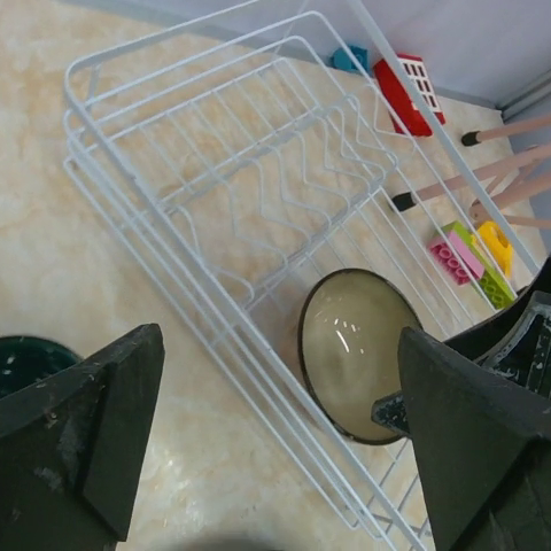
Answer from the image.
sensor-to-rack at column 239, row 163 distance	47 cm.
tool tip to the teal mug along axis	5 cm.
the rack horizontal side vs hand	Left.
the bowl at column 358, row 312 distance (gripper tips)	27 cm.
